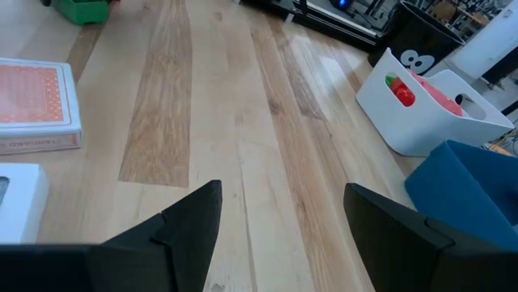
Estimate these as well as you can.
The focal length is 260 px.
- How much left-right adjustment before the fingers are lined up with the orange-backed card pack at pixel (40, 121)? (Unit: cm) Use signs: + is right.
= -14.1
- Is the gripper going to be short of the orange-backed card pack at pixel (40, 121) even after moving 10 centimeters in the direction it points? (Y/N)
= N.
